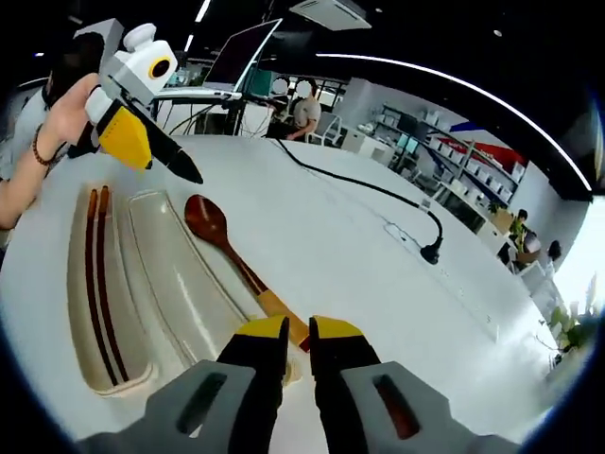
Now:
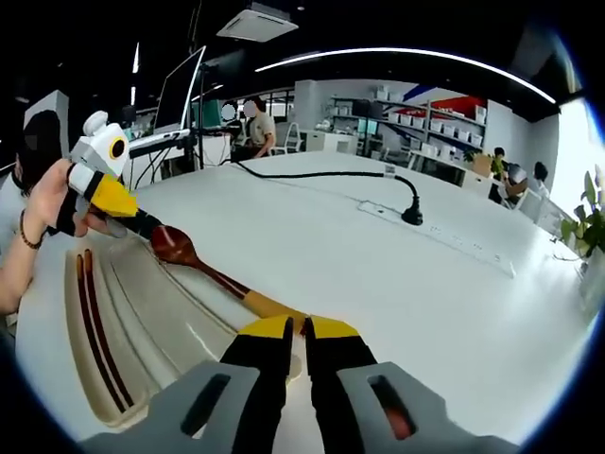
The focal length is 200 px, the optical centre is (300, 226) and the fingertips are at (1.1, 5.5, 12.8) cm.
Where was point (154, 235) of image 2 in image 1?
[190, 203]
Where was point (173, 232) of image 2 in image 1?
[209, 205]
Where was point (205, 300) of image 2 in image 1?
[227, 285]
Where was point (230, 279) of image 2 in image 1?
[251, 272]
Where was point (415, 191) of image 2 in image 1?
[441, 232]
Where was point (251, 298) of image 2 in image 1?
[266, 296]
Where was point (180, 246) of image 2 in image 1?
[213, 222]
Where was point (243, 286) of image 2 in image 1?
[262, 282]
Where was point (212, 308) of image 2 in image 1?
[231, 295]
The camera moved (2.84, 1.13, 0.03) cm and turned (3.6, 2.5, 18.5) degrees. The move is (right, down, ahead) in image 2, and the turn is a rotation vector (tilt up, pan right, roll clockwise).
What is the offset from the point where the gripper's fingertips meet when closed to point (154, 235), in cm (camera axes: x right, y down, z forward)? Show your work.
Same point in image 1: (190, 203)
Lens distortion: too large to triangulate
Estimated depth ≈ 16.4 cm
Right of the camera ≈ -14.8 cm
Down from the camera ≈ 1.0 cm
Offset = (right, down, depth) - fingertips = (-14.8, 1.0, 16.4) - (1.1, 5.5, 12.8) = (-15.9, -4.5, 3.6) cm
Between the fingers? no
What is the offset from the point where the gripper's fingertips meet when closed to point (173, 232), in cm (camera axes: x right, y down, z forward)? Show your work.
Same point in image 1: (209, 205)
Lens distortion: too large to triangulate
Estimated depth ≈ 17.2 cm
Right of the camera ≈ -12.8 cm
Down from the camera ≈ 0.6 cm
Offset = (right, down, depth) - fingertips = (-12.8, 0.6, 17.2) - (1.1, 5.5, 12.8) = (-13.9, -4.9, 4.4) cm
Between the fingers? no
